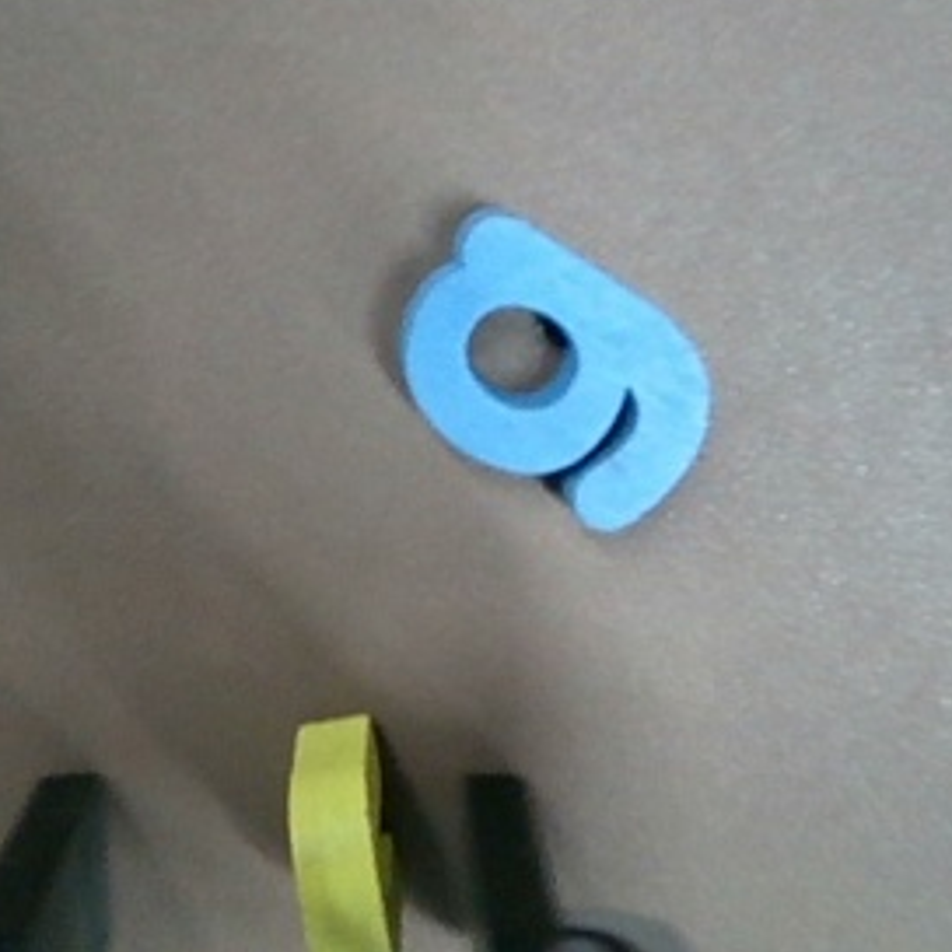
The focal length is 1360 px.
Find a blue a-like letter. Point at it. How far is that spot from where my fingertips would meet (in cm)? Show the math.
Where the fingertips would meet: at (278, 838), depth ≈ 16.4 cm
Blue a-like letter: at (614, 428), depth ≈ 14.4 cm
Forward = object depth - fingertip depth = 14.4 - 16.4 = -2.0 cm
Right of the fingertips ≈ 3.7 cm
Down from the fingertips ≈ -5.1 cm
Straight-line distance = √(forward² + right² + down²) = √((-2.0)² + 3.7² + (-5.1)²) = 6.6 cm
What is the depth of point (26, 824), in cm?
14.5
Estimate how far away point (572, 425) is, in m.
0.140
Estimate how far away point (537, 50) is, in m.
0.142
